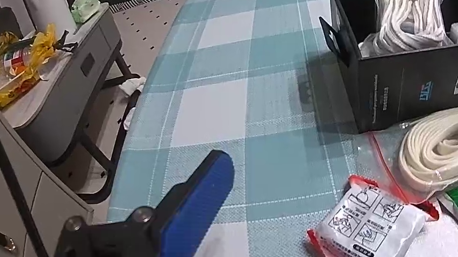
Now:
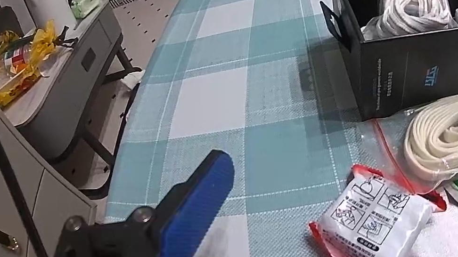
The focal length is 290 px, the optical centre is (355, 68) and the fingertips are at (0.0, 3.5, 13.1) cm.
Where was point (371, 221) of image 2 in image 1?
[367, 229]
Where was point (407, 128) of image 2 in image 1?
[402, 141]
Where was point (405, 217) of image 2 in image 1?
[399, 226]
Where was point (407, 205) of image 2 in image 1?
[401, 214]
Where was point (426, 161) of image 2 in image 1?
[420, 173]
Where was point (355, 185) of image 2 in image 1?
[352, 194]
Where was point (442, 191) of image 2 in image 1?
[435, 201]
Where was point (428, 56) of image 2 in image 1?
[423, 72]
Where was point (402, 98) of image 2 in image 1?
[397, 112]
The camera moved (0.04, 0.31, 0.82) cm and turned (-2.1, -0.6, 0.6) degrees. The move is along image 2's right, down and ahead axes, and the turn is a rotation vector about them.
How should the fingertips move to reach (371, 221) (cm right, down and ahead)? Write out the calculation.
Same point in image 1: (367, 229)
Lens distortion: too large to triangulate
Depth by eye ~ 13.5 cm
Right of the camera ~ 0.8 cm
Down from the camera ~ 7.9 cm
From the fingertips = (right, down, depth) - fingertips = (0.8, 7.9, 13.5) - (0.0, 3.5, 13.1) = (0.8, 4.4, 0.4) cm
Would closing now pinch that exact spot? no
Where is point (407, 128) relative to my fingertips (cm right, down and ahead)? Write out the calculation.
Same point in image 1: (402, 141)
Lens distortion: small
Corrected for the turn = (402, 141) rotated by (2.1, 0.6, -0.6) degrees = (405, 129)
Parallax in x = 405 - 407 = -2 px, too small to triangulate
Depth by eye ~ 19.5 cm
Right of the camera ~ 3.6 cm
Down from the camera ~ 4.2 cm
From the fingertips = (right, down, depth) - fingertips = (3.6, 4.2, 19.5) - (0.0, 3.5, 13.1) = (3.6, 0.7, 6.4) cm
Would closing now pinch that exact spot? no
